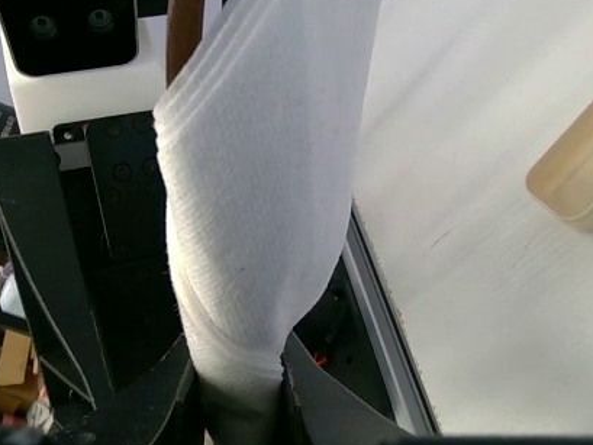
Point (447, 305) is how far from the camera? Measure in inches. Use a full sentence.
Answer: Measured from the camera, point (447, 305) is 14.7 inches away.
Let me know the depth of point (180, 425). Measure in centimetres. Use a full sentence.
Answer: The z-distance from the camera to point (180, 425) is 9.6 centimetres.
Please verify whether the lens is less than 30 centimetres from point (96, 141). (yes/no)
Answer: yes
